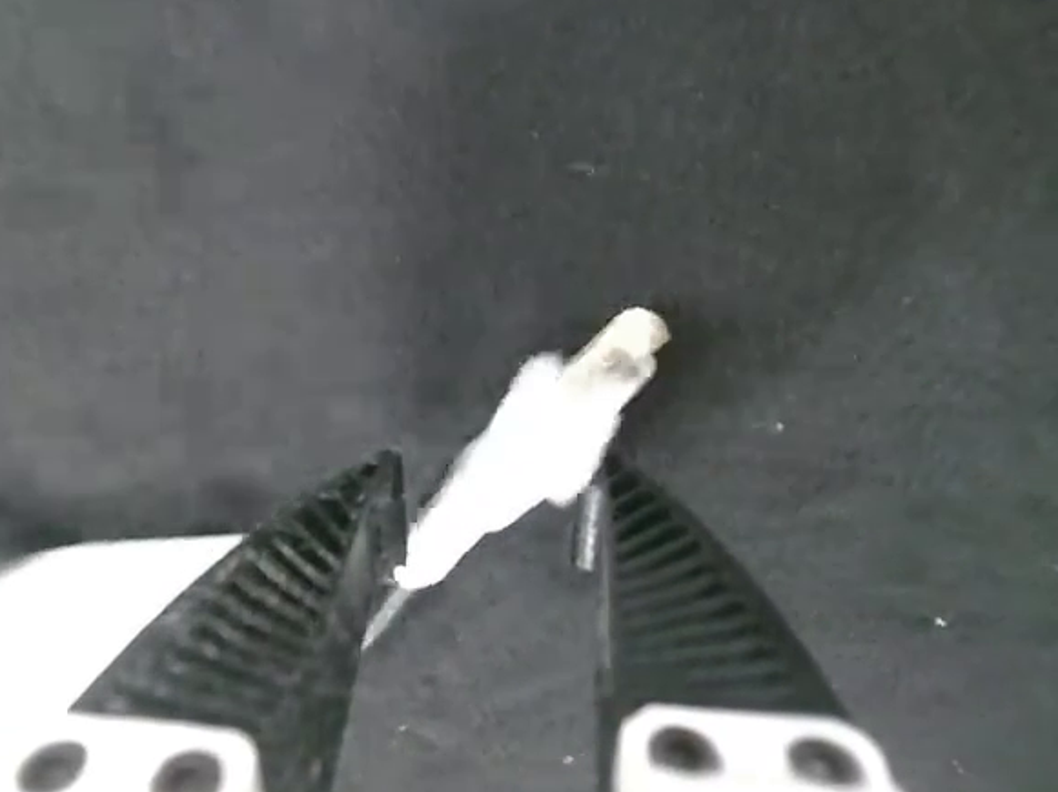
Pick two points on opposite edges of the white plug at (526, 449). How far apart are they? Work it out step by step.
Real size ≈ 1.8 cm
Opposite edges: (488, 422), (584, 491)
Size in the image = sqrt((584 - 488)^2 + (491 - 422)^2) = 118 px
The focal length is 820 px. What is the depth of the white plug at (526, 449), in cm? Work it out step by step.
Depth = focal length * real size / size in the image = 820 * 1.8 / 118 = 12.5 cm
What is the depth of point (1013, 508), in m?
0.127
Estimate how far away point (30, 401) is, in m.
0.131
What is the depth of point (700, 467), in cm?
12.7
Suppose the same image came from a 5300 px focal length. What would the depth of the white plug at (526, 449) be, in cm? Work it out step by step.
Depth = focal length * real size / size in the image = 5300 * 1.8 / 118 = 80.8 cm
